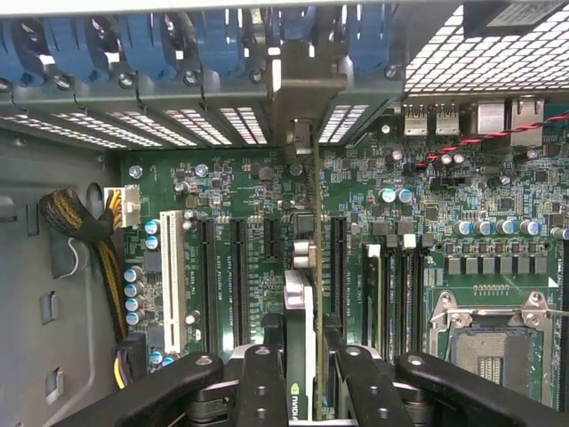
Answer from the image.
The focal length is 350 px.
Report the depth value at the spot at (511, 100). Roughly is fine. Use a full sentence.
Seen from the camera, the spot at (511, 100) lies at a depth of 0.18 m.
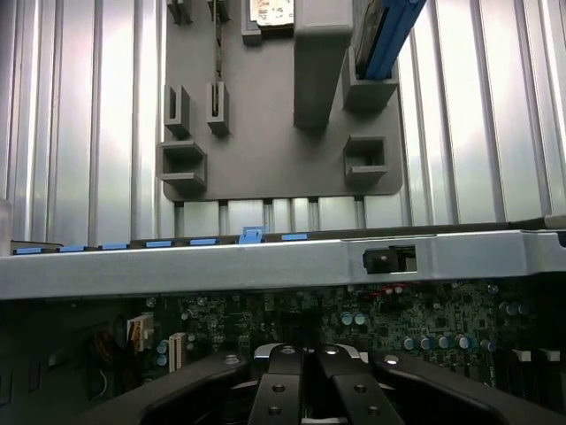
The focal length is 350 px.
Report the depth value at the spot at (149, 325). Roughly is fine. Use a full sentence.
Seen from the camera, the spot at (149, 325) lies at a depth of 0.27 m.
